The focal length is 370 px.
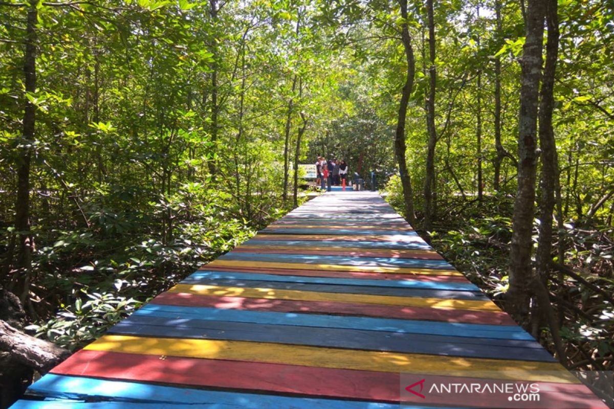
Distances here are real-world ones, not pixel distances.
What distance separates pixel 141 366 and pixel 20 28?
4344 millimetres

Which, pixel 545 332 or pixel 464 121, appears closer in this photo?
pixel 545 332

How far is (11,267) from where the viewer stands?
580 centimetres

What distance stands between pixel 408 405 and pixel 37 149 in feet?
17.2

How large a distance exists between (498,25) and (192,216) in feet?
26.6

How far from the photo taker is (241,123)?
422 inches

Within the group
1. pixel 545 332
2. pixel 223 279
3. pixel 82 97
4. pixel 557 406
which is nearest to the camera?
pixel 557 406

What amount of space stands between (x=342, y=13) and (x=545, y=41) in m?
3.79

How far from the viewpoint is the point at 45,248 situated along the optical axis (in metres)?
4.94

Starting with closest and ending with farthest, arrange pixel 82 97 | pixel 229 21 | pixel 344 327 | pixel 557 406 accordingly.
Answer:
1. pixel 557 406
2. pixel 344 327
3. pixel 82 97
4. pixel 229 21

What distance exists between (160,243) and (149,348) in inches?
164

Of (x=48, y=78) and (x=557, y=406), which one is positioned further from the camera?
(x=48, y=78)

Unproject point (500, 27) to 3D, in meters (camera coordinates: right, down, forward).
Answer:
(4.07, -3.72, 7.80)

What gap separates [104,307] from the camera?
3.51m

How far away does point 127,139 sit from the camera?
5.76 metres

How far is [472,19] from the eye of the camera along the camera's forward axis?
998 cm

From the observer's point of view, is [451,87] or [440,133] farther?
[440,133]

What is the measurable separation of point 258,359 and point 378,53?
8.66 metres

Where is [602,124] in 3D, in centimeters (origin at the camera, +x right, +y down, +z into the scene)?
(499, -135, 624)

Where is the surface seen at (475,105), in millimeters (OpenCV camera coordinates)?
(4763, -2812, 10469)

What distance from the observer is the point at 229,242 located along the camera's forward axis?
6156 millimetres

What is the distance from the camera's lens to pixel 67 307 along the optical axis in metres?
4.26

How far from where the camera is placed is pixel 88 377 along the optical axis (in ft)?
5.42
